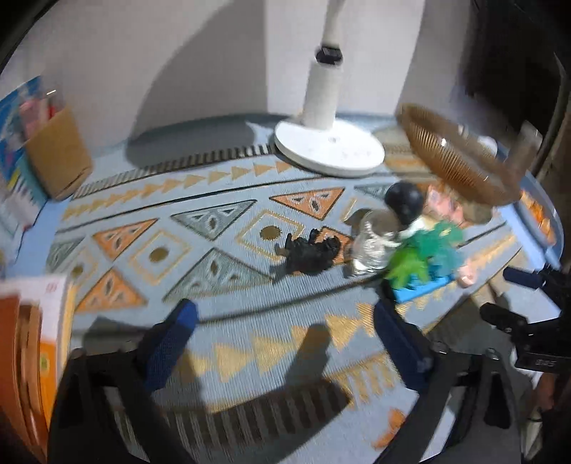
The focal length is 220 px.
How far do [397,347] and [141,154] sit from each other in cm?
35.8

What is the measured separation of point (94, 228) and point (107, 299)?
0.313 feet

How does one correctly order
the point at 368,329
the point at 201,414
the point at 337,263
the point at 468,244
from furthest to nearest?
1. the point at 468,244
2. the point at 337,263
3. the point at 368,329
4. the point at 201,414

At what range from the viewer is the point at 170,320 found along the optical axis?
8.5 centimetres

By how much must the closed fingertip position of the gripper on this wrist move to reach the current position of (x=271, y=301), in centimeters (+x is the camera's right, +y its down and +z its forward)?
(-0.8, 1.0, 2.1)

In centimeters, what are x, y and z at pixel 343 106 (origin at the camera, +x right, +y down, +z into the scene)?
(11.2, -24.2, 34.1)

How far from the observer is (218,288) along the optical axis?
15.3 cm

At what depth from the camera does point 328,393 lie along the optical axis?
113 millimetres

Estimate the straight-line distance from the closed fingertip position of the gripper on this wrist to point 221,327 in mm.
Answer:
49

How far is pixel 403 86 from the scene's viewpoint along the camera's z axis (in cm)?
31.5

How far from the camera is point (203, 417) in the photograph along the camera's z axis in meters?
0.095

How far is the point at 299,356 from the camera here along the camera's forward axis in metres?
0.128

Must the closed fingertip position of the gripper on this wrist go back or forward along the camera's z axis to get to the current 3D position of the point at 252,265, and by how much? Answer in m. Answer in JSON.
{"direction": "forward", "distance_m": 0.037}

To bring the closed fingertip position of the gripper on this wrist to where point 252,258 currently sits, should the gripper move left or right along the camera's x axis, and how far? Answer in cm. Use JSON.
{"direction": "left", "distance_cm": 2.4}

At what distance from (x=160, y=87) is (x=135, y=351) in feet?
1.117

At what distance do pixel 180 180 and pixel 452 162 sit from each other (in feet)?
1.093

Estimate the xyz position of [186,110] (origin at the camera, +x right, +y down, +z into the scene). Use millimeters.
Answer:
(-152, -200, 278)

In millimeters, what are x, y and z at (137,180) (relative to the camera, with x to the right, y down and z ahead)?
(-182, -71, 223)

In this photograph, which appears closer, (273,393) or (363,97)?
(273,393)

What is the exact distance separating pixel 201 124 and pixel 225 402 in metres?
0.353

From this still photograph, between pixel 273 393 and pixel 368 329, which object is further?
pixel 368 329

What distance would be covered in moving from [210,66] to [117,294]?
0.313 metres

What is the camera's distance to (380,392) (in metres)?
0.112

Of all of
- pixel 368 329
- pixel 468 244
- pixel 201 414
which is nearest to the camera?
pixel 201 414

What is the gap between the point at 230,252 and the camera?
0.173 meters

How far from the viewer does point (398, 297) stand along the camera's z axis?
0.145 meters

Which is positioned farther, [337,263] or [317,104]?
[317,104]
